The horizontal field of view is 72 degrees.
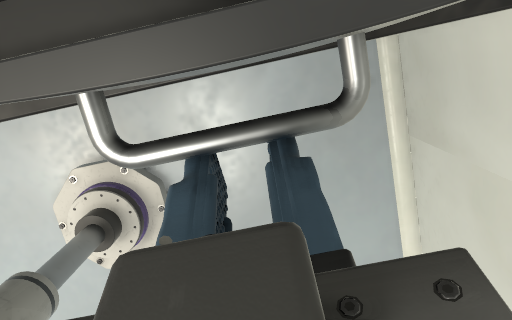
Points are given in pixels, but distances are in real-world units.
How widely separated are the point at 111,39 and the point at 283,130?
0.065 m

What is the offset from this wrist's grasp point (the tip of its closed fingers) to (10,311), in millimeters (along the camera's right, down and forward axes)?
(-426, 267, 464)

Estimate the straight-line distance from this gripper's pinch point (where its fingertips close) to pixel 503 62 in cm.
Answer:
60.7

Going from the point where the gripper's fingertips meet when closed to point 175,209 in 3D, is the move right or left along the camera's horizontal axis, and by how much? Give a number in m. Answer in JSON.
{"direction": "left", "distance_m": 0.021}

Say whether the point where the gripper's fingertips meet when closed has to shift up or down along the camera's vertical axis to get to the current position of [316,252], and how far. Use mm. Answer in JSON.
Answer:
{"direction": "down", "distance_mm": 24}

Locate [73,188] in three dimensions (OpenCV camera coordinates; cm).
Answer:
(-57.1, 8.9, 110.8)

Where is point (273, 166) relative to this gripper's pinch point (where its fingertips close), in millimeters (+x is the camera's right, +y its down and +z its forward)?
(11, 3, -34)

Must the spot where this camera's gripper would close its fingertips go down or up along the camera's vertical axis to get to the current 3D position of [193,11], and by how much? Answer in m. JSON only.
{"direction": "up", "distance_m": 0.049}

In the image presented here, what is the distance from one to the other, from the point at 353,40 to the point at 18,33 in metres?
0.116

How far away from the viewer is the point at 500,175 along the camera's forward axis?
0.648m

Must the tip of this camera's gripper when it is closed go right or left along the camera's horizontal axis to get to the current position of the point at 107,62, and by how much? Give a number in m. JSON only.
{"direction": "left", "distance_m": 0.035}

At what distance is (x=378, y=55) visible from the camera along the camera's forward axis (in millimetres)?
1037

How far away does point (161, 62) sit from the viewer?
3.77 inches

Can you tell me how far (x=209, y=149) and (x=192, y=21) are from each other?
5.3cm

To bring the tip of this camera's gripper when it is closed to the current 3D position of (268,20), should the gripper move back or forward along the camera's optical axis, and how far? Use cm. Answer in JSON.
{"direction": "back", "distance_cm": 6.5}

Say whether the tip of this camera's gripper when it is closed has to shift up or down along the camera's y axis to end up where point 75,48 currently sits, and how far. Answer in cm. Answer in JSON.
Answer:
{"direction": "up", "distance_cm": 2.9}

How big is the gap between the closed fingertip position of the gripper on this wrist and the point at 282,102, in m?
0.939

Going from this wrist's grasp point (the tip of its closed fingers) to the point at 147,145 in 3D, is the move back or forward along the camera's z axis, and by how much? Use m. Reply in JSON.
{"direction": "back", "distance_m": 0.022}

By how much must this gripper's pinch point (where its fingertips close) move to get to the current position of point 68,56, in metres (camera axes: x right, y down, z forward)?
(-0.046, -0.027, -0.062)

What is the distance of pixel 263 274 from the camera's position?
1.89 inches
